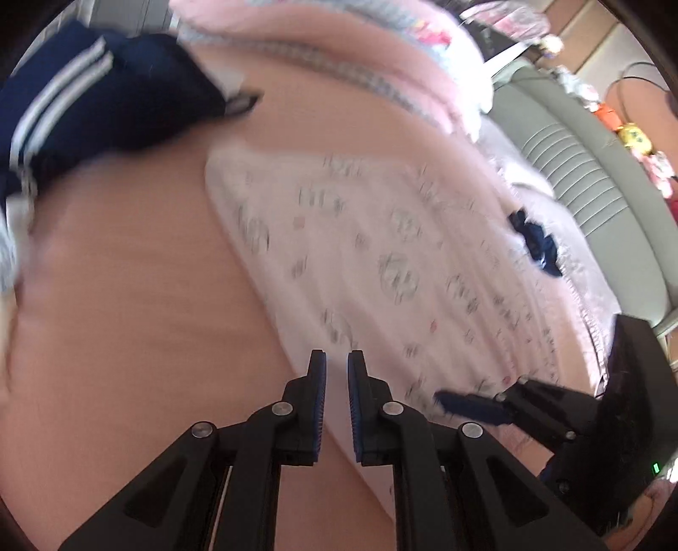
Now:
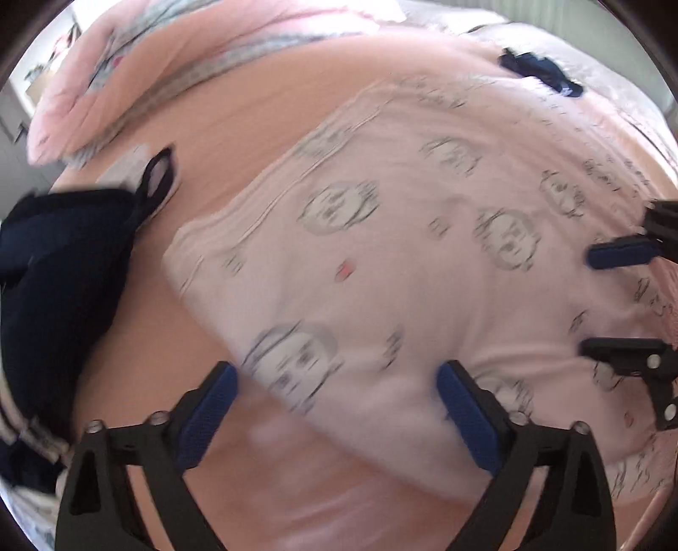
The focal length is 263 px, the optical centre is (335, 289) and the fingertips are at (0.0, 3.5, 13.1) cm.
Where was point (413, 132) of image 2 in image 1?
[392, 199]
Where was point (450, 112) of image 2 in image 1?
[428, 208]
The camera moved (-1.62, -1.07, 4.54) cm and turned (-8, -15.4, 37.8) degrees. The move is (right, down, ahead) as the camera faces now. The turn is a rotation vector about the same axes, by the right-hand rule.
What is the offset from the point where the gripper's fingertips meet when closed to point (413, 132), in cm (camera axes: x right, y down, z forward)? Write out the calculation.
Match in image 1: (392, 199)
Lens distortion: too large to triangulate
Depth ≈ 14.2 cm
Right of the camera ≈ 5.0 cm
Down from the camera ≈ -10.1 cm
Offset = (right, down, depth) - fingertips = (5.0, -10.1, 14.2) - (0.0, 3.5, 13.1) = (5.0, -13.6, 1.1) cm
Between the fingers? no
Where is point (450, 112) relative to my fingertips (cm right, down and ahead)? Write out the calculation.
Match in image 1: (428, 208)
Lens distortion: too large to triangulate
Depth ≈ 15.0 cm
Right of the camera ≈ 8.6 cm
Down from the camera ≈ -13.3 cm
Offset = (right, down, depth) - fingertips = (8.6, -13.3, 15.0) - (0.0, 3.5, 13.1) = (8.6, -16.8, 1.9) cm
Between the fingers? no
